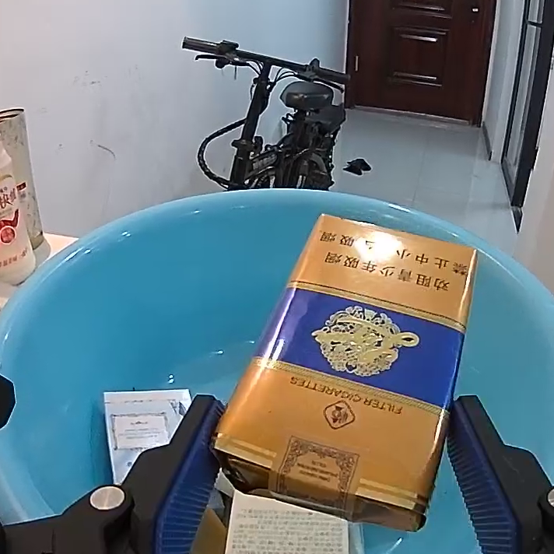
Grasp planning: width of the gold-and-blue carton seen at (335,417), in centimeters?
5.1 cm
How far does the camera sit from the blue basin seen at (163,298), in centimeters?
About 31.4 cm from the camera.
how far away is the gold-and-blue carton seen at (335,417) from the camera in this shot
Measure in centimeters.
10.7 cm.
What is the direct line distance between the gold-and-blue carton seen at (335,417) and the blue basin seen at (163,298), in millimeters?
Straight line: 240 mm.
